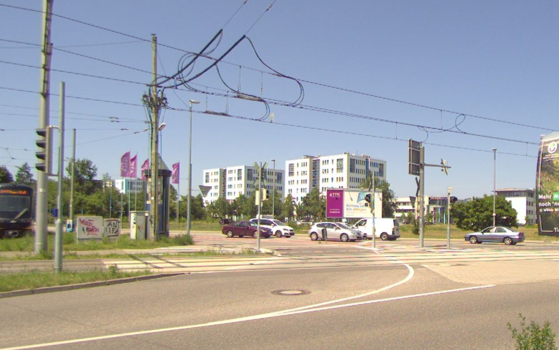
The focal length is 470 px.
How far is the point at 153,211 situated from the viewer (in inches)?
1012

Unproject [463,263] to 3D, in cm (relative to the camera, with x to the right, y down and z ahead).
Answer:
(639, 292, 1565)

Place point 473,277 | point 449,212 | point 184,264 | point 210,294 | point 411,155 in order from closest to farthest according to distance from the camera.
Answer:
point 210,294
point 473,277
point 184,264
point 411,155
point 449,212

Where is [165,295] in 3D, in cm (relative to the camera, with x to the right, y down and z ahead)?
(-217, 222, 907)

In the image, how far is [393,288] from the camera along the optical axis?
9.49 m

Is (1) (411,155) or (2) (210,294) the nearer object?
(2) (210,294)

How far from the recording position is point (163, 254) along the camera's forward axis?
734 inches

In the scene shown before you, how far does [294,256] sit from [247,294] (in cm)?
953

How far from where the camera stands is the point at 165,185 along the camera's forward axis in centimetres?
3086

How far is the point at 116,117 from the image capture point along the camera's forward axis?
82.2 ft

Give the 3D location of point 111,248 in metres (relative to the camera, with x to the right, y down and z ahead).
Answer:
(-7.16, 3.07, 20.53)

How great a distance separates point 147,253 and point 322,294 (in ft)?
38.8

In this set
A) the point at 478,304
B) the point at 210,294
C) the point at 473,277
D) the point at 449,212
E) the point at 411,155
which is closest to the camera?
the point at 478,304

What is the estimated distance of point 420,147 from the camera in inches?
1171

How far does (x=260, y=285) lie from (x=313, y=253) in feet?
32.7

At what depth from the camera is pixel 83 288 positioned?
9.77 metres

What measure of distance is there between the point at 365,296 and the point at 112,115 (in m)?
19.9

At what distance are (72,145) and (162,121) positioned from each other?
17.5m

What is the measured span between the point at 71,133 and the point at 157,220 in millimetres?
13867

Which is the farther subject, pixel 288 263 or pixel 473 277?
pixel 288 263

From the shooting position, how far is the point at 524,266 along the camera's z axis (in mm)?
14181

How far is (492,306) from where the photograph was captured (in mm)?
7393

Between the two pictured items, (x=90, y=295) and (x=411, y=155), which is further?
(x=411, y=155)
